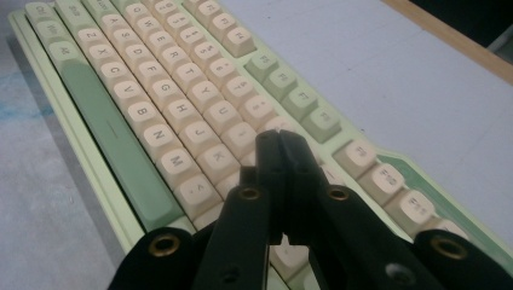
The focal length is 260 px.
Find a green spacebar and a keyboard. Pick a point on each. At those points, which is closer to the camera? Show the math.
Green spacebar: at (155, 207), depth ≈ 11.9 cm
Keyboard: at (166, 83), depth ≈ 15.9 cm
Depths: 11.9 < 15.9
Closer: green spacebar
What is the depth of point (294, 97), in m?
0.161
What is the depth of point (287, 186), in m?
0.080
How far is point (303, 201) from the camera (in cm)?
7.8
